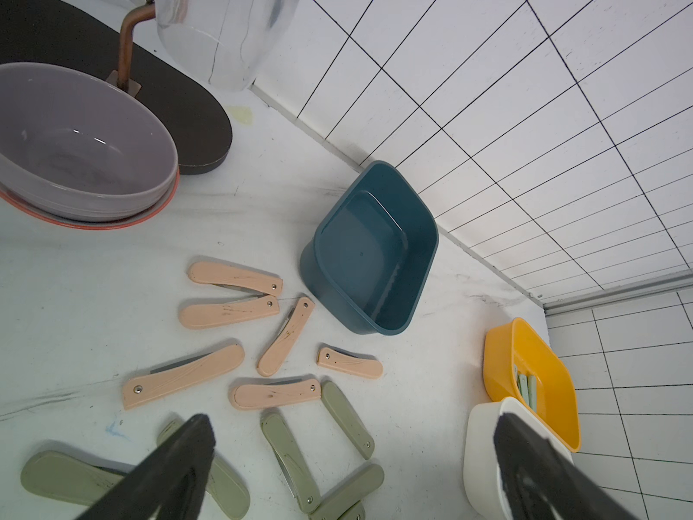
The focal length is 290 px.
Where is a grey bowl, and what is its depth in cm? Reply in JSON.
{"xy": [76, 147], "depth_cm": 24.2}
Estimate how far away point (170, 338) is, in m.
0.270
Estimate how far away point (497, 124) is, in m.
0.453
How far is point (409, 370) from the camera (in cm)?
43.6
